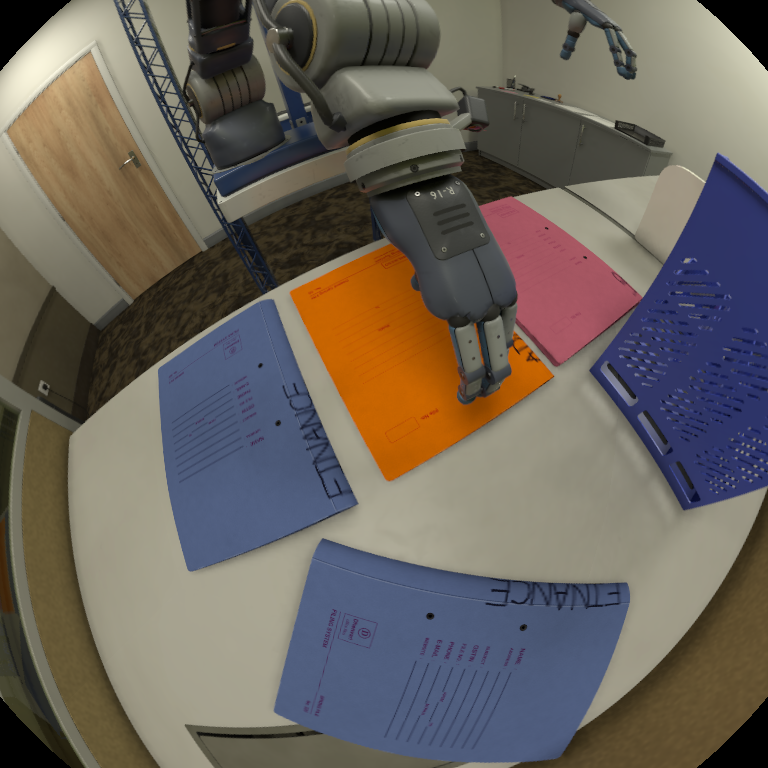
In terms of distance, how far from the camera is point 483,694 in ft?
0.497

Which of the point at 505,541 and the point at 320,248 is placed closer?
the point at 505,541

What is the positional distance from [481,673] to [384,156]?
1.213 ft

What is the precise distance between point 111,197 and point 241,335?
2.288m

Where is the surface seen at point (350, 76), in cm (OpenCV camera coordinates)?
(-1.5, -13.5, 8.0)

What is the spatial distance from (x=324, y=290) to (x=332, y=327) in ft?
0.238

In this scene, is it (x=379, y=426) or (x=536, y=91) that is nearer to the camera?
(x=379, y=426)

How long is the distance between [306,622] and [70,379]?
251.3cm

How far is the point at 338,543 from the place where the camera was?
250mm

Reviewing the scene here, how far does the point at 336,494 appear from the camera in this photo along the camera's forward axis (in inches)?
10.39

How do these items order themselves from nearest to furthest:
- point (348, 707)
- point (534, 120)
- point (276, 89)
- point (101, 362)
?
point (348, 707)
point (276, 89)
point (534, 120)
point (101, 362)

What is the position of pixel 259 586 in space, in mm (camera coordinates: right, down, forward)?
(-126, 204, 235)

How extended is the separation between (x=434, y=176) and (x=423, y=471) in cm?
24.0

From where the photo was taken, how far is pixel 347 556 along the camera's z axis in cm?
23.6

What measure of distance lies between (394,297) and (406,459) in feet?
0.674

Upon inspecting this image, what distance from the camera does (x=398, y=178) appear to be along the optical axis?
0.115m

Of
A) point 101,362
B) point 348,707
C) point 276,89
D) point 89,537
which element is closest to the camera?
point 348,707

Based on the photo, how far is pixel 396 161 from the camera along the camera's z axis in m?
0.107

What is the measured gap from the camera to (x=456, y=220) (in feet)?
0.425

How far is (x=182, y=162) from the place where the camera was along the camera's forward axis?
52.39 inches

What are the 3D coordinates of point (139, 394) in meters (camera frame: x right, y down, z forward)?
(-0.402, 0.017, 0.375)

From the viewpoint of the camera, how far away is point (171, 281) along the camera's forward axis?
186.7cm

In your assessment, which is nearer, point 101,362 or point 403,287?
point 403,287
